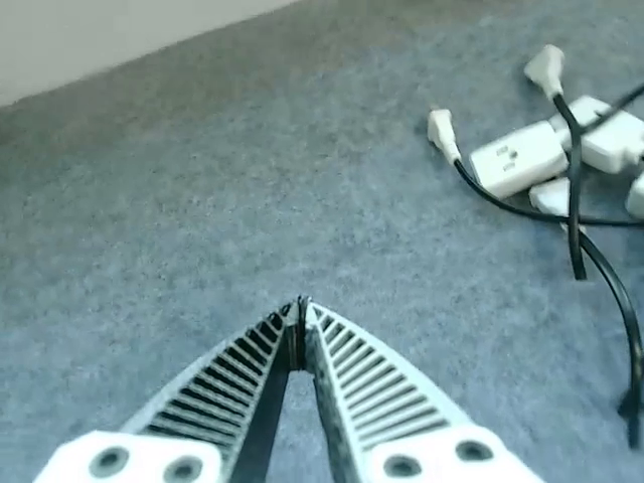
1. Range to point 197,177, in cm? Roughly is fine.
41 centimetres
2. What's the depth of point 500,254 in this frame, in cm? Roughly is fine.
28 centimetres
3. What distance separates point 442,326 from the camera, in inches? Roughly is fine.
11 inches
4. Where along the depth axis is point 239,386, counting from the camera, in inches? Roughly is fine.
4 inches
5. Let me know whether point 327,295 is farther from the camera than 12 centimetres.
yes
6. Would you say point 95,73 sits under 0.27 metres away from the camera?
no
